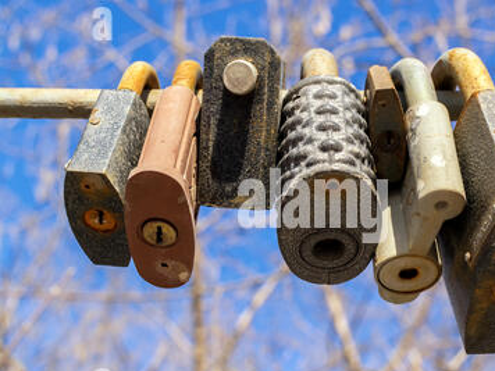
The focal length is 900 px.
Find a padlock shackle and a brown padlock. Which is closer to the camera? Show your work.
Padlock shackle: at (462, 72), depth ≈ 37.0 cm
Brown padlock: at (167, 185), depth ≈ 30.1 cm
Comparison: 30.1 < 37.0
Closer to the camera: brown padlock
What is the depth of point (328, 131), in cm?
32.7
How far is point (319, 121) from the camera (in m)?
0.331
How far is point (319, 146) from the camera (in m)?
0.319
